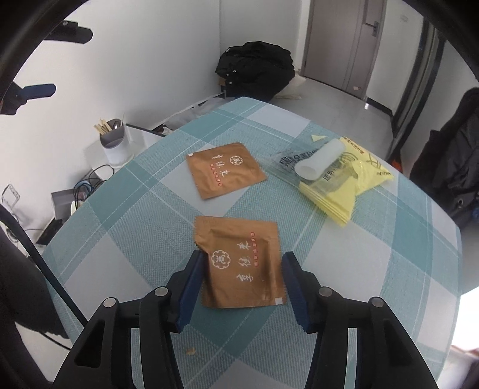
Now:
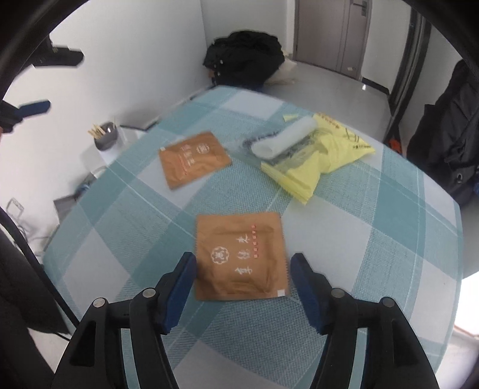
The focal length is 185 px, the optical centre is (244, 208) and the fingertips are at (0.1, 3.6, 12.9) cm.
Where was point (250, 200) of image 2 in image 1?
[287, 218]
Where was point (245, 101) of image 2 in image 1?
[273, 115]
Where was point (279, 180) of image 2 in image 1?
[317, 202]
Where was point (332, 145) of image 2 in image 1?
[361, 170]
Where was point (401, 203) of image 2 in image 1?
[414, 227]
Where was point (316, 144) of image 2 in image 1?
[347, 168]
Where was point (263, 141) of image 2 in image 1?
[303, 161]
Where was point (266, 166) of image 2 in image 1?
[305, 186]
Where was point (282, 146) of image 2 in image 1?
[321, 168]
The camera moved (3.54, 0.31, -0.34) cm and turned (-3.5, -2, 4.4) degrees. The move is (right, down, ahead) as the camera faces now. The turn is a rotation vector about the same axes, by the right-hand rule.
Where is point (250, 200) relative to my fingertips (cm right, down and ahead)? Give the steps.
Same point in image 1: (287, 218)
Lens distortion: small
Corrected for the turn = (287, 218) rotated by (3.5, 2, -4.4) degrees = (294, 203)
Parallax in x = 294 − 250 = 44 px
Pixels from centre = 294 − 244 = 50 px
Depth = (focal length × move right − pixels from centre × move ahead) / parallax = (185 × 3.54 − 50 × (-0.34)) / 44 = (654.9 − (-17)) / 44 = 671.9 / 44 = 15.3 cm
Right of the camera = (x − centre x) × depth / focal length = (250 − 244) × 15.3 / 185 = 0.5 cm
Down from the camera = (y − centre y) × depth / focal length = (200 − 208) × 15.3 / 185 = -0.7 cm
From the fingertips = (right, down, depth) − fingertips = (0.5, -0.7, 15.3) − (0.1, 3.6, 12.9) = (0.4, -4.3, 2.4) cm
Between the fingers? no
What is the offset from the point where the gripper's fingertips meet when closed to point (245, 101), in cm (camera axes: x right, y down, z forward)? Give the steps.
Same point in image 1: (273, 115)
Lens distortion: significant, but it mostly cancels in the depth
Corrected for the turn = (273, 115) rotated by (3.5, 2, -4.4) degrees = (273, 97)
Parallax in x = 273 − 245 = 28 px
Pixels from centre = 273 − 244 = 29 px
Depth = (focal length × move right − pixels from centre × move ahead) / parallax = (185 × 3.54 − 29 × (-0.34)) / 28 = (654.9 − (-9.86)) / 28 = 664.76 / 28 = 23.7 cm
Right of the camera ≈ 0.2 cm
Down from the camera ≈ -15.6 cm
From the fingertips = (right, down, depth) − fingertips = (0.2, -15.6, 23.7) − (0.1, 3.6, 12.9) = (0.1, -19.2, 10.8) cm
Between the fingers? no
